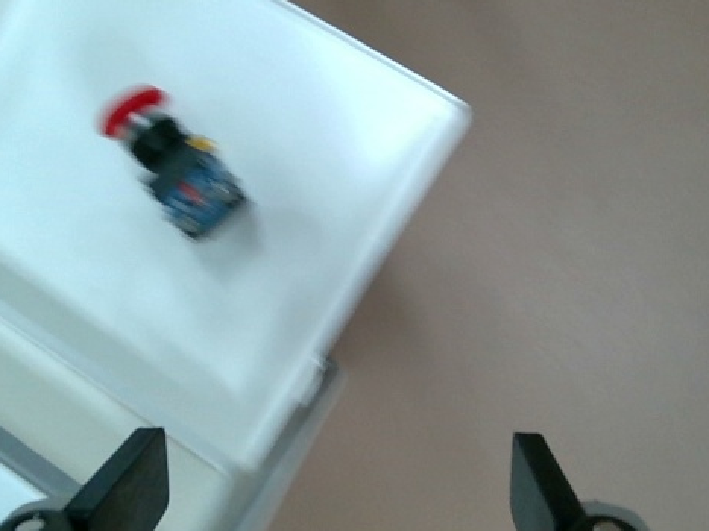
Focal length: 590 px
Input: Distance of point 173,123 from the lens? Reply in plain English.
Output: Estimated at 30.2 cm.
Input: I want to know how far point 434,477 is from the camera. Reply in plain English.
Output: 46.7 cm, roughly.
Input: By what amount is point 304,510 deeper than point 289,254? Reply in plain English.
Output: Depth difference is 16.5 cm.
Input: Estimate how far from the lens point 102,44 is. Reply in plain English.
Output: Around 33.0 cm.
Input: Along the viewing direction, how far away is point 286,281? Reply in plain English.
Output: Looks like 32.4 cm.
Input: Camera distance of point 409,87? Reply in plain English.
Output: Close to 30.6 cm.
